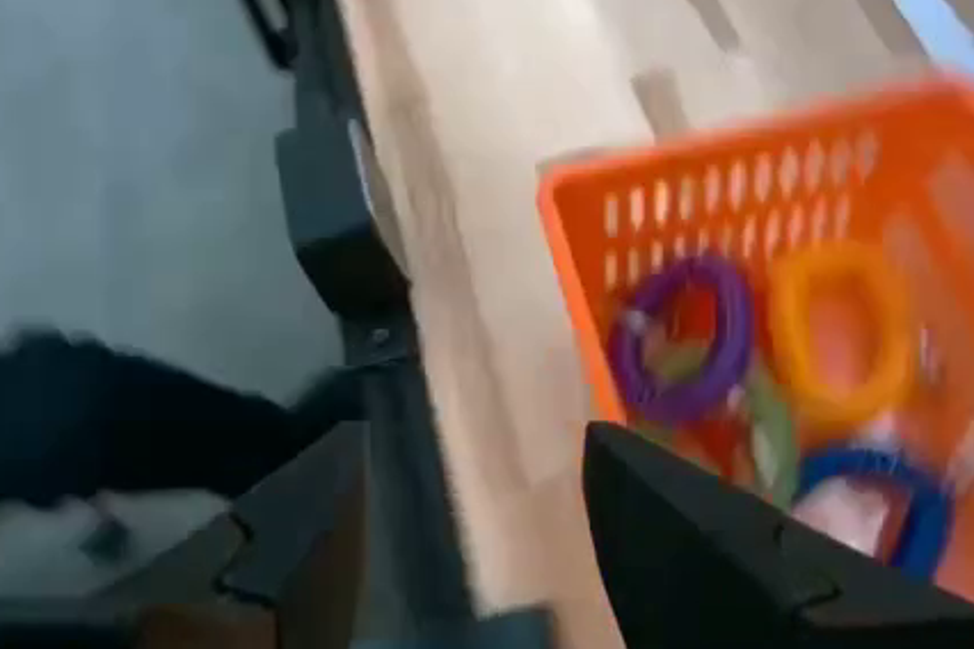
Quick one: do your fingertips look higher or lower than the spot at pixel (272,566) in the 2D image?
Higher
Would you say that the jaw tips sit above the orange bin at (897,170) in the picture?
No
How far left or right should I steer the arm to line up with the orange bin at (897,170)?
Right: 124 millimeters
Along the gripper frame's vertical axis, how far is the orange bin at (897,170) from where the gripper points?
Up: 24 millimeters
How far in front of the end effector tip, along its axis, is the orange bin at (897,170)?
Approximately 109 millimeters
